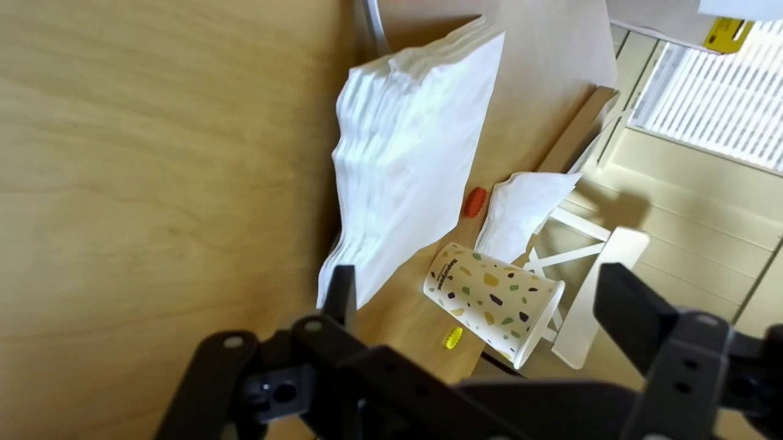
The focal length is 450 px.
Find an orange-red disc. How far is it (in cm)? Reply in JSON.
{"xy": [475, 201], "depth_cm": 43.2}
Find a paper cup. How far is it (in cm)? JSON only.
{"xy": [492, 299], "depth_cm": 38.6}
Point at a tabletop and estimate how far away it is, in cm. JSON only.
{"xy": [153, 153], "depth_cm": 15.1}
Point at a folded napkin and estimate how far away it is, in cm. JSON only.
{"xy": [525, 207], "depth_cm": 54.6}
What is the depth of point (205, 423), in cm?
8.2
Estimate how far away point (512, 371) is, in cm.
146.9
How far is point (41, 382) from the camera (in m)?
0.154
